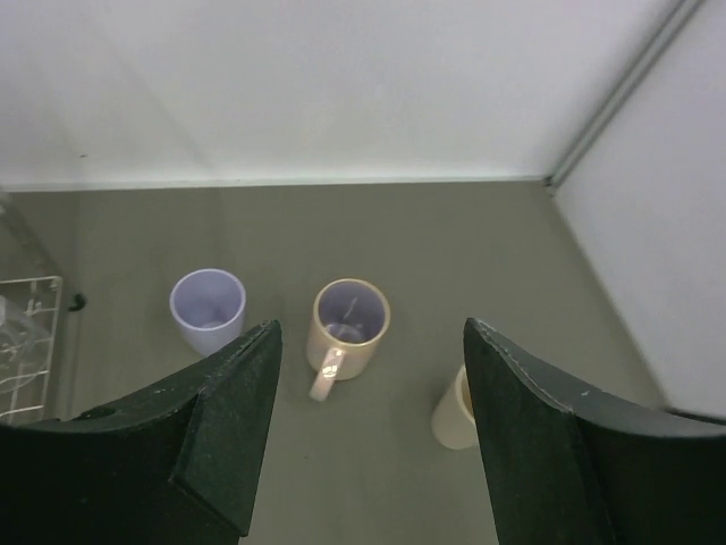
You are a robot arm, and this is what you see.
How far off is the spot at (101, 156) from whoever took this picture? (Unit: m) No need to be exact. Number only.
0.65
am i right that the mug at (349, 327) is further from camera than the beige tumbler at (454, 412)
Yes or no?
Yes
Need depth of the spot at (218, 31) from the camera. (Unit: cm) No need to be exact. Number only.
55
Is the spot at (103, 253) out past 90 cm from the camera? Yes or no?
No
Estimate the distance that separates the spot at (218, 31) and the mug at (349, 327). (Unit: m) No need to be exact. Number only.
0.41
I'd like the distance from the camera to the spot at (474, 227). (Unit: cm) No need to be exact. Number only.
79
